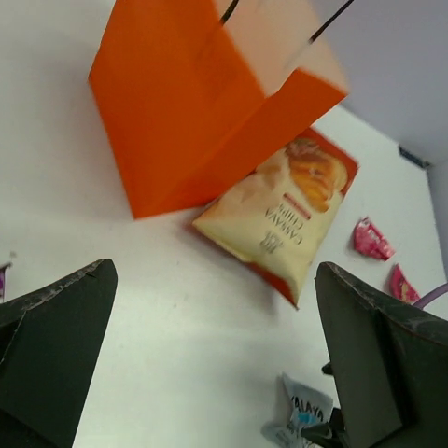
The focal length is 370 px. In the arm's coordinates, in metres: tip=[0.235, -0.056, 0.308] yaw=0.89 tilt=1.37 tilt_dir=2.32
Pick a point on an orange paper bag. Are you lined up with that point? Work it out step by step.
Orange paper bag: at (203, 89)
Spot straight below the gripper: (59, 345)
Error right in the picture: about 0.032 m
Error up in the picture: about 0.179 m
Picture right, in the arm's axes = (cos(yaw), sin(yaw)) = (cos(0.89), sin(0.89)) = (0.629, 0.777)
Picture up, in the arm's axes = (-sin(yaw), cos(yaw)) = (-0.777, 0.629)
Move = error right * picture right + error up * picture up = 0.032 * (0.629, 0.777) + 0.179 * (-0.777, 0.629) = (-0.119, 0.137) m
Goal = tip + move = (0.235, -0.056) + (-0.119, 0.137) = (0.116, 0.081) m
Length of the move = sqrt((-0.119)^2 + 0.137^2) = 0.181 m
Lined up (within 0.02 m)? 0.181 >= 0.02, so no
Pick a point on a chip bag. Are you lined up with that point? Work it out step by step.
Chip bag: at (273, 219)
Spot straight below the gripper: (59, 345)
Error right in the picture: about 0.213 m
Error up in the picture: about 0.165 m
Picture right, in the arm's axes = (cos(yaw), sin(yaw)) = (cos(0.89), sin(0.89)) = (0.629, 0.777)
Picture up, in the arm's axes = (-sin(yaw), cos(yaw)) = (-0.777, 0.629)
Move = error right * picture right + error up * picture up = 0.213 * (0.629, 0.777) + 0.165 * (-0.777, 0.629) = (0.006, 0.269) m
Goal = tip + move = (0.235, -0.056) + (0.006, 0.269) = (0.241, 0.213) m
Length of the move = sqrt(0.006^2 + 0.269^2) = 0.269 m
Lined up (within 0.02 m)? 0.269 >= 0.02, so no
